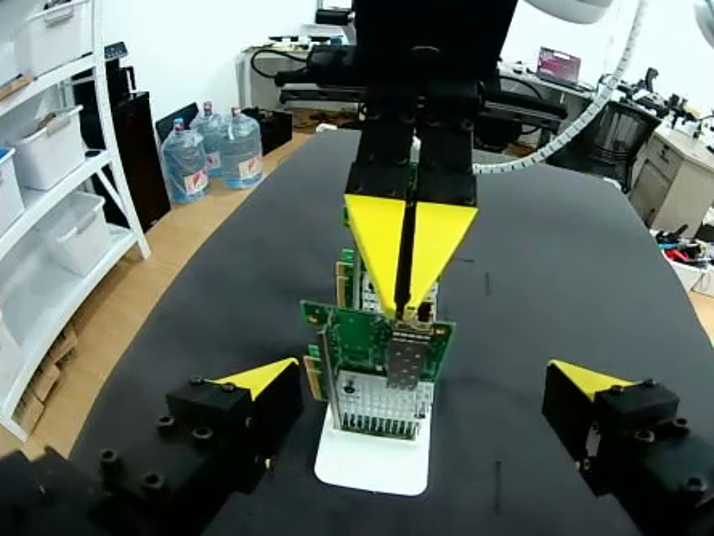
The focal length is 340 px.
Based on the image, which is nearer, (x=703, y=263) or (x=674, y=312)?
(x=674, y=312)

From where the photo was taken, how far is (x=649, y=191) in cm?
141.0

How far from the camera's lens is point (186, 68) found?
182.1 centimetres

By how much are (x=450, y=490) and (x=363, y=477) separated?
0.06 meters

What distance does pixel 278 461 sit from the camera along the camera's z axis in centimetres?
22.1

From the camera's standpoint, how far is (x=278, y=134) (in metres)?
2.43

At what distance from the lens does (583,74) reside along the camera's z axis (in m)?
2.08

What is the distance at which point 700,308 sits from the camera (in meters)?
1.17

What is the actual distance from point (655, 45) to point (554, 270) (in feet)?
10.61

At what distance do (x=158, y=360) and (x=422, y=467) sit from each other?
0.25 metres

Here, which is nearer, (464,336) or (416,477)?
(416,477)

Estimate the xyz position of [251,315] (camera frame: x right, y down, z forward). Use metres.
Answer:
(-0.107, 0.048, 0.326)

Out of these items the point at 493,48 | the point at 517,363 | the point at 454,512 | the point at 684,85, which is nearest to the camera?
the point at 493,48

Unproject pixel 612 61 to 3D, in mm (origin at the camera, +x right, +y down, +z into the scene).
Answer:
(2119, -1784, 1872)

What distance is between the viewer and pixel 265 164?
2253mm

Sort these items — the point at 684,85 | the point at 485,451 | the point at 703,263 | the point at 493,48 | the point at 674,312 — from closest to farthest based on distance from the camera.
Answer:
the point at 493,48 < the point at 485,451 < the point at 674,312 < the point at 703,263 < the point at 684,85

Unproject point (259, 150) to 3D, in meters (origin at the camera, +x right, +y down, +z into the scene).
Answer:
(-0.618, -0.695, 1.914)

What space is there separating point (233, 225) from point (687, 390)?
1.969ft

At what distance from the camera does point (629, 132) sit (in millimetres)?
1322

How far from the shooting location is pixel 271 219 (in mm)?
448

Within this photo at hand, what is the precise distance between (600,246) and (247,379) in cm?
51.2

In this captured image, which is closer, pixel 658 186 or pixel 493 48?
pixel 493 48

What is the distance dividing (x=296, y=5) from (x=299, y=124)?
4.190 ft
